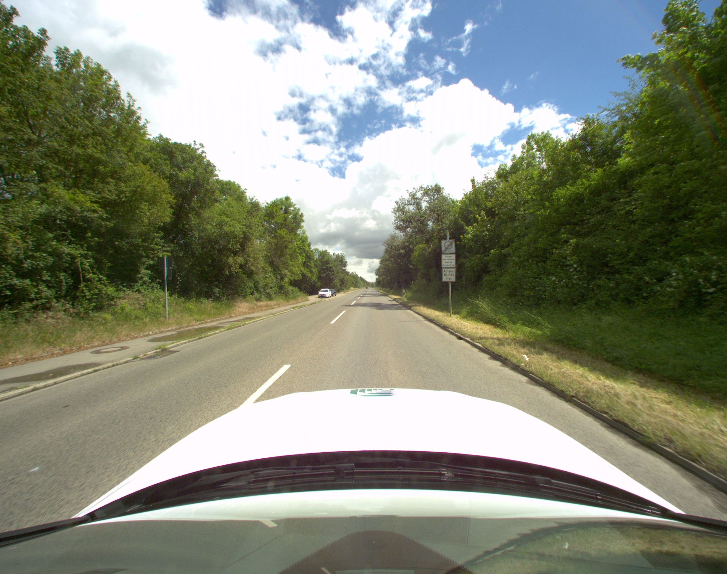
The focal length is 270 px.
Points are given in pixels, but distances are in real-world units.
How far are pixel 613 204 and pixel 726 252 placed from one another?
10.7ft

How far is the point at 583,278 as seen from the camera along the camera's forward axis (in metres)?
8.89

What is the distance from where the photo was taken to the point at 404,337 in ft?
26.4

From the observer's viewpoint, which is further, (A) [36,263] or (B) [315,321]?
(B) [315,321]

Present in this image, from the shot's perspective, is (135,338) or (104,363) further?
(135,338)

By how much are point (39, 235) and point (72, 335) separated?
3227 millimetres

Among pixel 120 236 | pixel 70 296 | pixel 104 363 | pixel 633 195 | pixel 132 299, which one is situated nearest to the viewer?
pixel 104 363

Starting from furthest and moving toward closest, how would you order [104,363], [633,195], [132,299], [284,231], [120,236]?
[284,231], [132,299], [120,236], [633,195], [104,363]

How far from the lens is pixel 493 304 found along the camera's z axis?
38.4ft

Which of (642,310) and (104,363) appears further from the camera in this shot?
(642,310)

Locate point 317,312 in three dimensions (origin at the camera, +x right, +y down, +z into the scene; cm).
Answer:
(-318, 169, 1691)

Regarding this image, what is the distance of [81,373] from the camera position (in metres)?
5.67

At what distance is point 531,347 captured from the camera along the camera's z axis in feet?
18.8

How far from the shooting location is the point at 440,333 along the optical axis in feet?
28.4

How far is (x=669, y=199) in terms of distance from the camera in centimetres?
696

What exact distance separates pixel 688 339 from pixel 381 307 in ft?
50.4

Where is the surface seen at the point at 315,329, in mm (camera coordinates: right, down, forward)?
(-1898, 1567, 9783)

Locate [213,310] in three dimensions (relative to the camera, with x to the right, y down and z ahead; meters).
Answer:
(-9.02, 1.44, 15.77)

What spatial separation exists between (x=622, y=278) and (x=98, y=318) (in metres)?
17.0

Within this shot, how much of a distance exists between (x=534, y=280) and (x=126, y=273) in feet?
57.5

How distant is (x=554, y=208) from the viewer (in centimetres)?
1048

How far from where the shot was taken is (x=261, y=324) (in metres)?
12.7

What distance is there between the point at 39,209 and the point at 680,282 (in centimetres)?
1714
